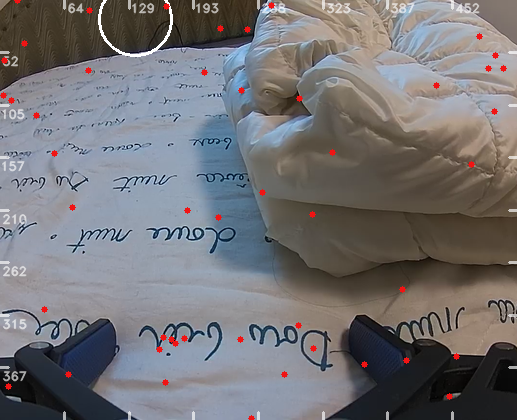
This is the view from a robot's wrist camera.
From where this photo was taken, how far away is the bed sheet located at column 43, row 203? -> About 222 mm
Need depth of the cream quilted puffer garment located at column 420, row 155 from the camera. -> About 122 mm
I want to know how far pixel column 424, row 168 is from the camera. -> About 124 mm
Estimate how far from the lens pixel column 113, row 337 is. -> About 126 mm
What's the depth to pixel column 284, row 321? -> About 145 mm
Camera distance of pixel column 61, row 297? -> About 151 mm
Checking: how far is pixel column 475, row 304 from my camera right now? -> About 146 mm
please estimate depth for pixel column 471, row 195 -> About 129 mm
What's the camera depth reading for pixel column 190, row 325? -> About 142 mm
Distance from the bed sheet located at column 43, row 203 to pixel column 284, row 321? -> About 186 mm
